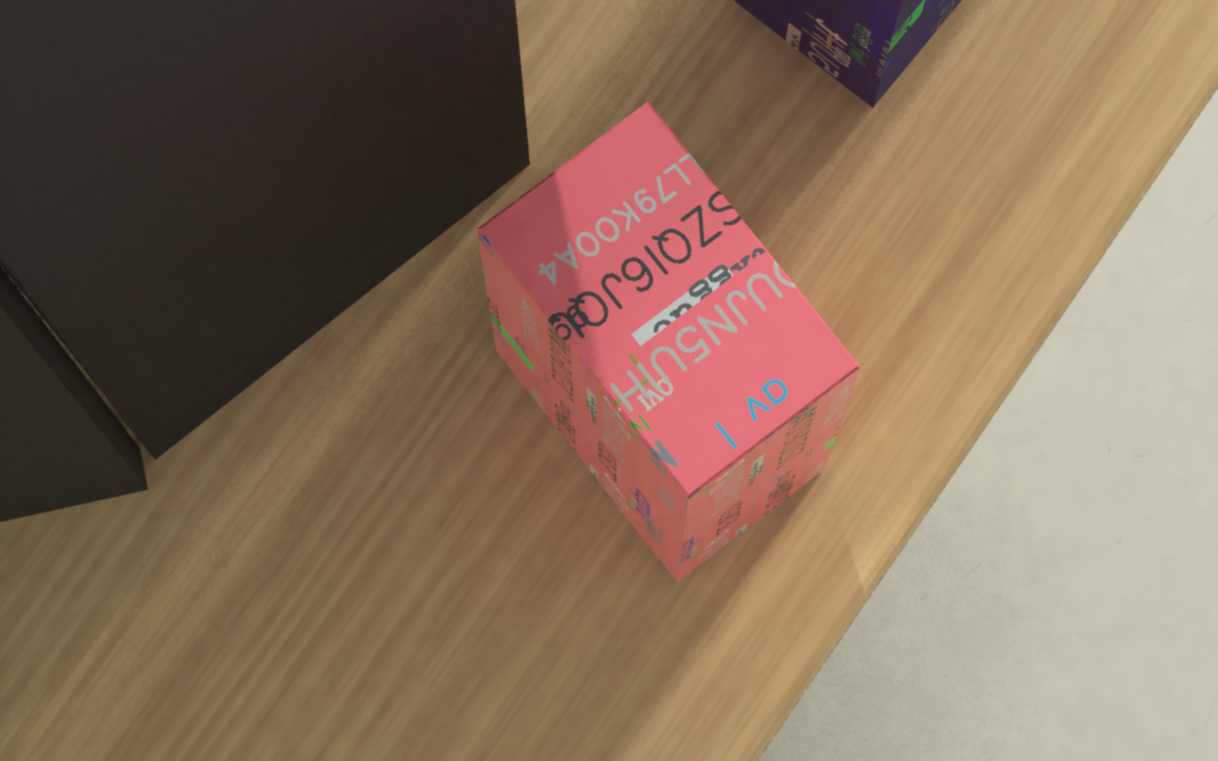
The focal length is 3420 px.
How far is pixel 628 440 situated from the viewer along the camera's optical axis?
97.4 cm

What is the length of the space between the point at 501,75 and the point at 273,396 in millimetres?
160

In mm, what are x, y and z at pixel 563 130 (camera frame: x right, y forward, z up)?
(-15, 1136, 83)

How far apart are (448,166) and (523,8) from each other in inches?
4.06

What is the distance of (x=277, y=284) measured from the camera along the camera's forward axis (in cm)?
103.7

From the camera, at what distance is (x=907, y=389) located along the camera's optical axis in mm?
1119

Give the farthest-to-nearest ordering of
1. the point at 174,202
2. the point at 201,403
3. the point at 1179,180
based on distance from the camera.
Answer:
1. the point at 1179,180
2. the point at 201,403
3. the point at 174,202

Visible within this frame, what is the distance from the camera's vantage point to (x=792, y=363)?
0.949m

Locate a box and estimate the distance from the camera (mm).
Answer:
(663,341), 950 mm

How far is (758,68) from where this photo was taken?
3.740 ft

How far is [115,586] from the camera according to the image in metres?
1.106

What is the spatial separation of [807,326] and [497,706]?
210 millimetres

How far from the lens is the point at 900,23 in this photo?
105.3 centimetres

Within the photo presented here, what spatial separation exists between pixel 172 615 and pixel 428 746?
0.305ft

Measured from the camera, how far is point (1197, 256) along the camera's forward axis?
2.053m

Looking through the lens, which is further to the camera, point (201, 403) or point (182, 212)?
point (201, 403)

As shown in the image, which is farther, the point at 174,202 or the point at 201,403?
the point at 201,403

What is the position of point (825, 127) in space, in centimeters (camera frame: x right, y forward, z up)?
(7.2, 113.6, 8.4)
